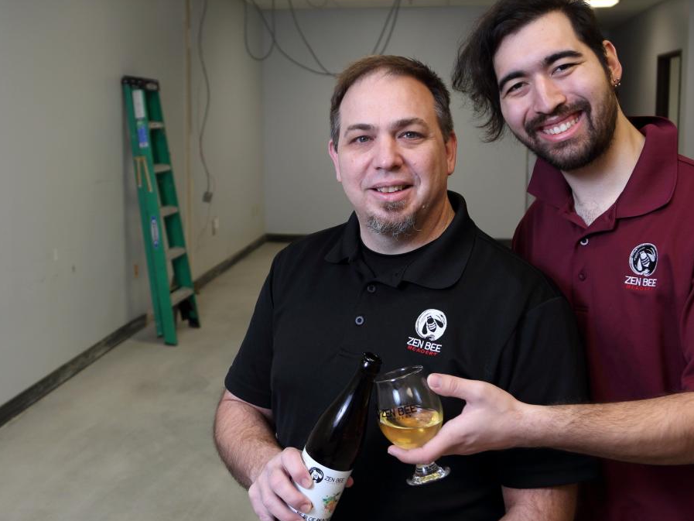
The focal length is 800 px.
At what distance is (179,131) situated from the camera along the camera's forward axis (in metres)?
6.61

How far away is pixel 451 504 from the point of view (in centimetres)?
135

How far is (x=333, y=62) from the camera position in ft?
30.5

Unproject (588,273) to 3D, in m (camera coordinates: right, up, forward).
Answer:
(0.43, -0.02, 1.42)

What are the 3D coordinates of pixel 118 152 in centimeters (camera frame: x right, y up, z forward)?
(-150, 72, 534)

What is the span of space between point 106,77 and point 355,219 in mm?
4029

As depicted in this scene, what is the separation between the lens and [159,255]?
541cm

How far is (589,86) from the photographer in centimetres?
139

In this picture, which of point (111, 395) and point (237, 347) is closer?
point (111, 395)

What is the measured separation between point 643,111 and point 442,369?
922 centimetres

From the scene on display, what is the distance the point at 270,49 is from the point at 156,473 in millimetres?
6734

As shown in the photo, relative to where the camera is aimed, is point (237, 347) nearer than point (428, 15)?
Yes

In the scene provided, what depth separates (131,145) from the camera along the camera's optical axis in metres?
5.41

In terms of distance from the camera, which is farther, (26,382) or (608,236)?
(26,382)

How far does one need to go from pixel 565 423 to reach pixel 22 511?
8.77 feet

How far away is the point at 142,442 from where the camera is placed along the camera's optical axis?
150 inches

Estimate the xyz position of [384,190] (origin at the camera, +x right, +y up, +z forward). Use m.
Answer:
(0.07, 0.13, 1.45)

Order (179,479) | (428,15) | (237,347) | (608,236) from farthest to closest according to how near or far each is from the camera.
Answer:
(428,15) > (237,347) > (179,479) > (608,236)

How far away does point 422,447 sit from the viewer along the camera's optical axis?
1.12 m

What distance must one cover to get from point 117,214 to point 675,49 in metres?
5.77

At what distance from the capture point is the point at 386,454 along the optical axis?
137 cm

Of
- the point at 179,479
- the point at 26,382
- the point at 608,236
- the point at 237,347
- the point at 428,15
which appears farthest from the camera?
the point at 428,15

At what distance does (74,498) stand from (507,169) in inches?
273
